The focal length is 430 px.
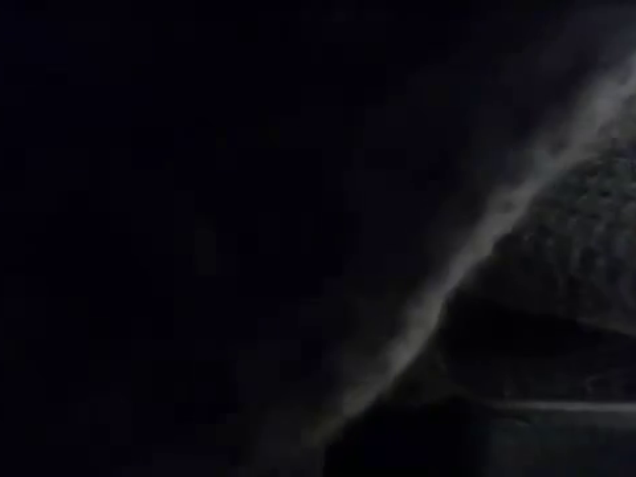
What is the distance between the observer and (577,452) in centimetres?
3.8

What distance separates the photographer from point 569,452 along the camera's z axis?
3.8cm

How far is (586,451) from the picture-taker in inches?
1.51

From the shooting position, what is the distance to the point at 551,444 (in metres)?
0.038

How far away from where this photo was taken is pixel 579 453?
0.038 meters

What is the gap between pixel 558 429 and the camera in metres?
0.038
